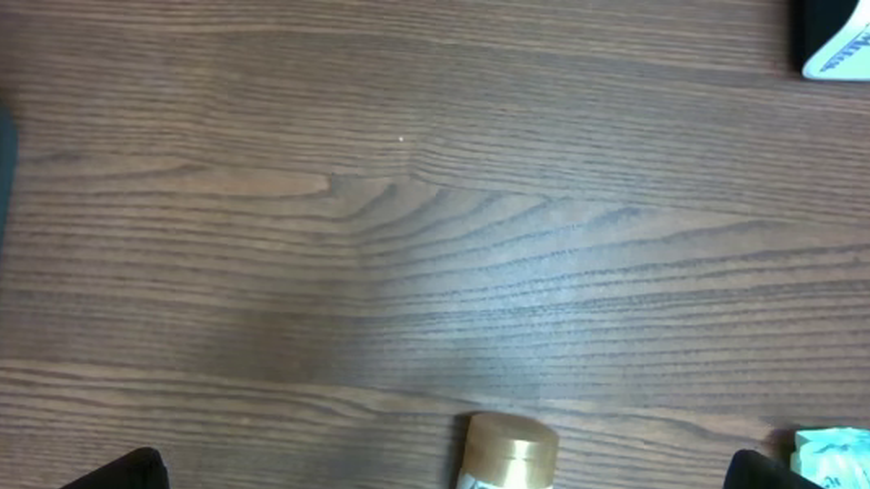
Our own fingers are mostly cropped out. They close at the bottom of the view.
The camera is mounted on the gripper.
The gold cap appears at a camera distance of 260 mm.
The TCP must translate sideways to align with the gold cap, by 36 mm to the right.
